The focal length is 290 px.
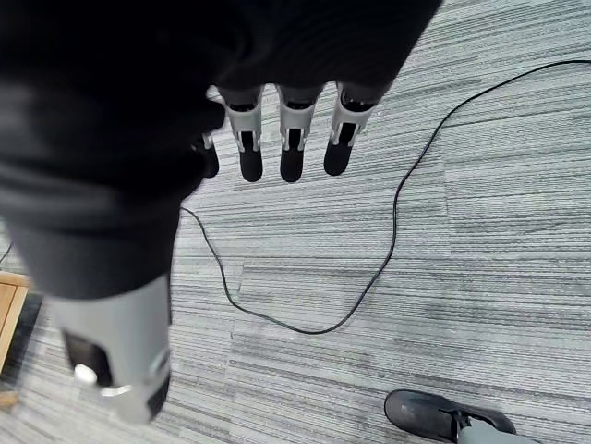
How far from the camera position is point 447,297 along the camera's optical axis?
49.5 centimetres

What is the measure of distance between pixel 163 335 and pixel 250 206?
25.10 inches

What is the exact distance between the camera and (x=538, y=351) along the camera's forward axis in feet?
1.427

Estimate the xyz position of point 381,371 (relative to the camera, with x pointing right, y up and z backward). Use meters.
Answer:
(0.161, -0.230, -0.503)

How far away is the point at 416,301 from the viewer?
0.510m

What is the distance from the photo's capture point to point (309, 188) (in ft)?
2.140

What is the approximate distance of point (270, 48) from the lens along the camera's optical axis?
0.065 metres

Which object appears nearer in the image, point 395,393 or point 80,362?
point 80,362

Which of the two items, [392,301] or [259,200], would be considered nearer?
[392,301]

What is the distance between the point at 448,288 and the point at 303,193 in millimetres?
343

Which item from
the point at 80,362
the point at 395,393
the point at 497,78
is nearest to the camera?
the point at 80,362

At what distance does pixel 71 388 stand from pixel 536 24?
4.570ft

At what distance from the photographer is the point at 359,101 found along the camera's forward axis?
12.0 cm

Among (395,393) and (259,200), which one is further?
(259,200)

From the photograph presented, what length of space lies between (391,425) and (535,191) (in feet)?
1.521

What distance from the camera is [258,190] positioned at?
707mm

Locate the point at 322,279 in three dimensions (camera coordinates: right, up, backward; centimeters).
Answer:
(6.8, -8.3, -58.4)

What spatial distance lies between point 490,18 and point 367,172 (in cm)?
40.9

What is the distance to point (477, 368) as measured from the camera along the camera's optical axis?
0.455 meters

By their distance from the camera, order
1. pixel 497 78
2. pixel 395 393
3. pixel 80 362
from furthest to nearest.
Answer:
1. pixel 497 78
2. pixel 395 393
3. pixel 80 362

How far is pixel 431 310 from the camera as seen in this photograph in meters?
0.498

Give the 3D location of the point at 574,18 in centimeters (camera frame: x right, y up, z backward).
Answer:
(55.5, 42.7, -54.3)

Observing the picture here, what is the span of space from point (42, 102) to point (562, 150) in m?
0.690
